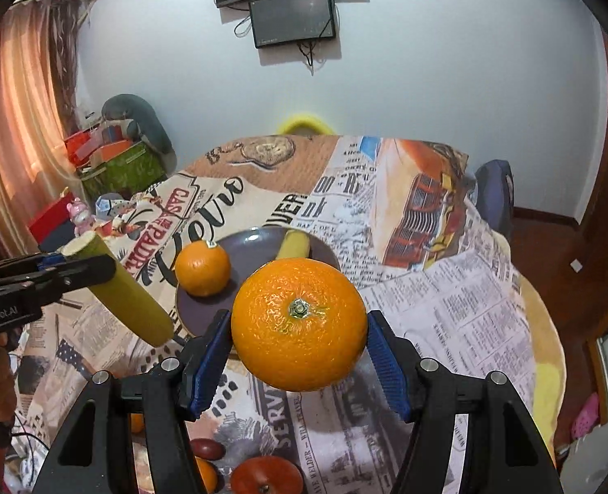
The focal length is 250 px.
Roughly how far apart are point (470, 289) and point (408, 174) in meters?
0.255

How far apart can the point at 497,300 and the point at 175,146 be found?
1.770 m

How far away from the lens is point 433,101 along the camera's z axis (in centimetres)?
100.5

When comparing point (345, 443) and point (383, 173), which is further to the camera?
point (383, 173)

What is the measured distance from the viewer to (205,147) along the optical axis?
4.640 feet

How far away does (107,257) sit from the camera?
4.96 inches

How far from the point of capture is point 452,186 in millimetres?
431

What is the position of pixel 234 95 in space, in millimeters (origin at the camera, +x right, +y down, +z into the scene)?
(-376, -840, 1179)

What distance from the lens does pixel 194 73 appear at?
109.8 centimetres

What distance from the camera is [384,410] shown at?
0.567 ft

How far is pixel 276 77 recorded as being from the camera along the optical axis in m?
1.090

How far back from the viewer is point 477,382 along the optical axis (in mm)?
63

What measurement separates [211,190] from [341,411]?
0.455 meters

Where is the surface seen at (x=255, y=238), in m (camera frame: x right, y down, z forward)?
(-0.068, -0.012, 0.349)

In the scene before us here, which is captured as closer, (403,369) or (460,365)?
(403,369)

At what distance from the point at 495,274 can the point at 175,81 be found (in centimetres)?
169.2

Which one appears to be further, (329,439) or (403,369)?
(329,439)

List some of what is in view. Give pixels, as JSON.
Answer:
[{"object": "red tomato-like fruit", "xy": [266, 487]}]
